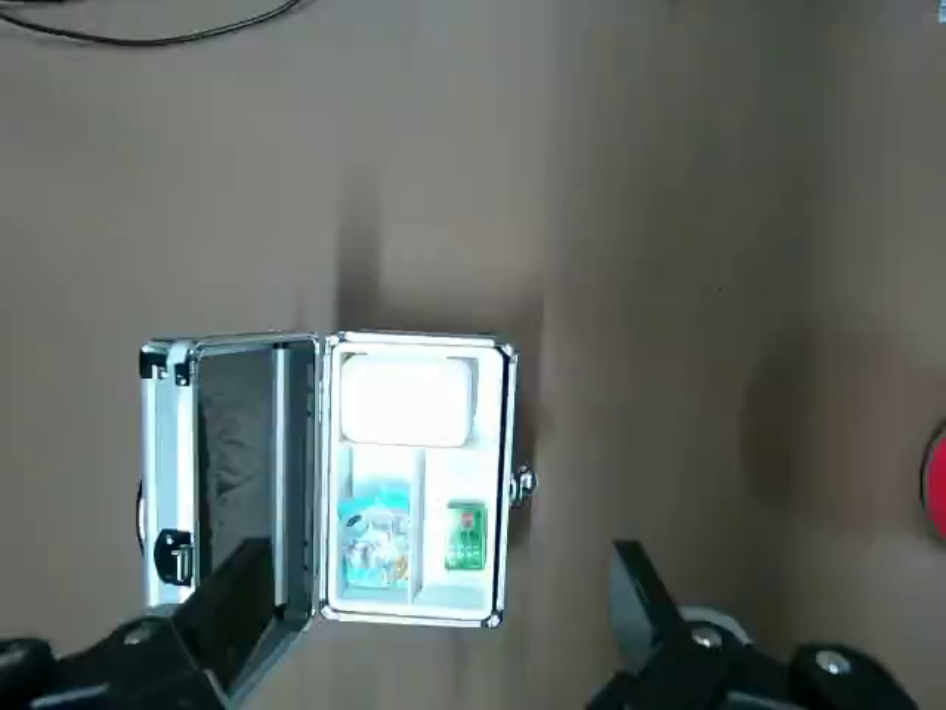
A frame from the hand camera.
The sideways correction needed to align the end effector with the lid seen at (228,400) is 170 mm left.
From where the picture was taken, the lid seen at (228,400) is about 402 mm away.
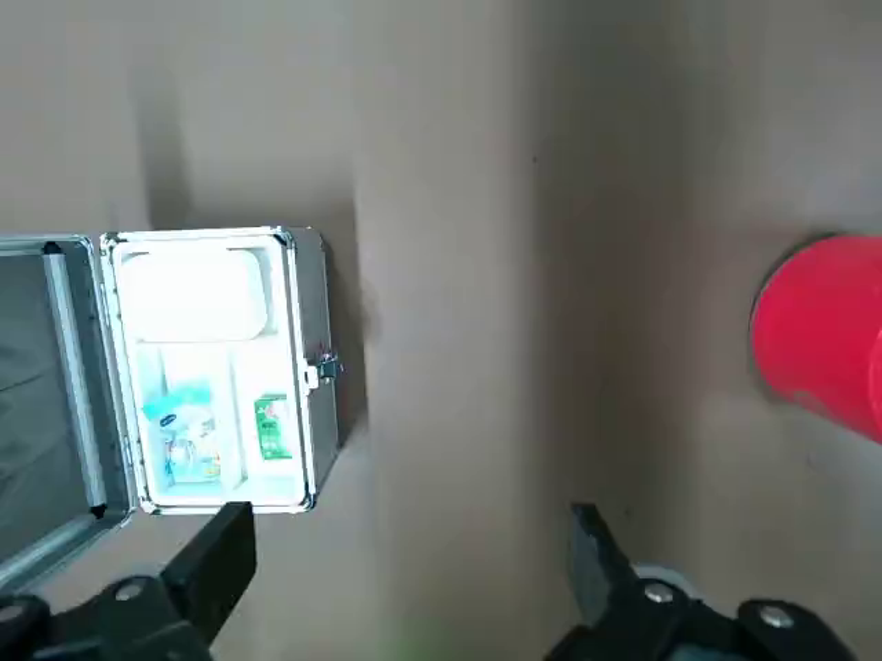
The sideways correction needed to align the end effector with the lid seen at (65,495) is 310 mm left.
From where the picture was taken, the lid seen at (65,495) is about 440 mm away.
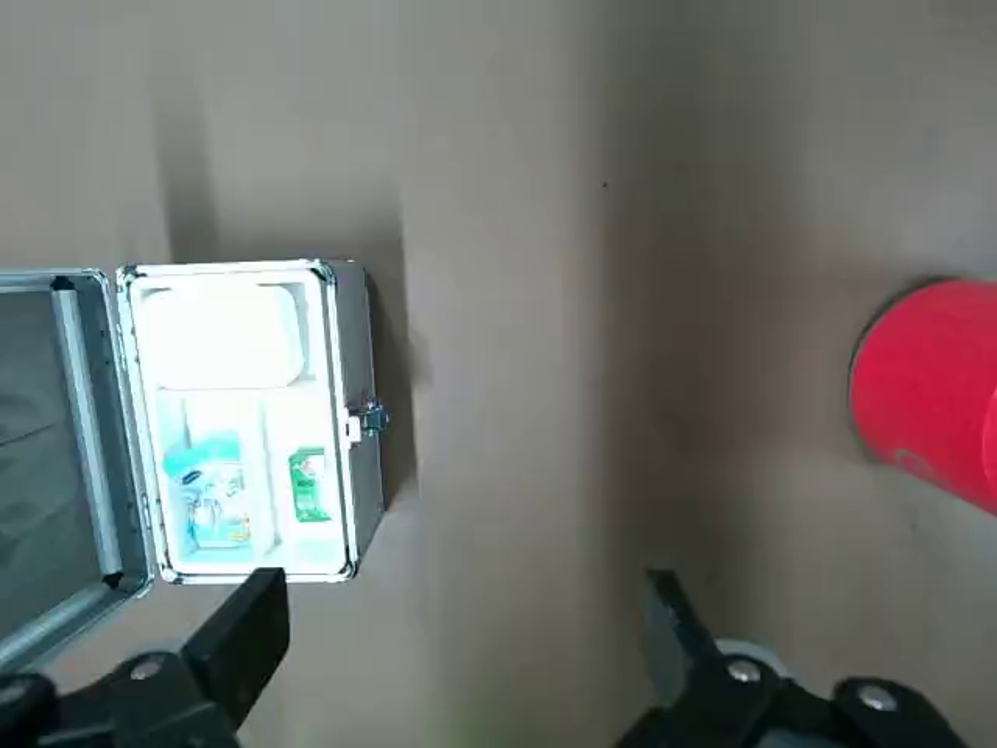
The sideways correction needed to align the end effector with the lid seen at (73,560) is 310 mm left.
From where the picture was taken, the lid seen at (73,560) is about 440 mm away.
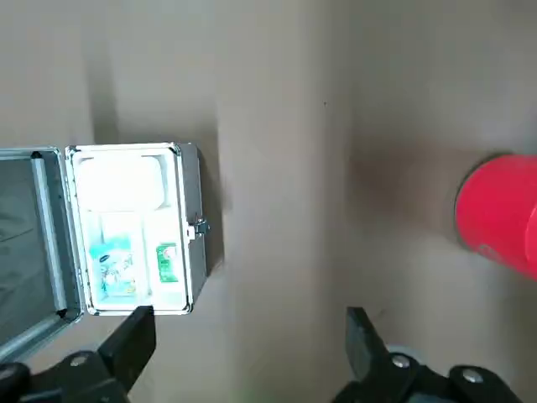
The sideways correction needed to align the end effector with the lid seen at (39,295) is 311 mm left.
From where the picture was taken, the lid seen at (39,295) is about 441 mm away.
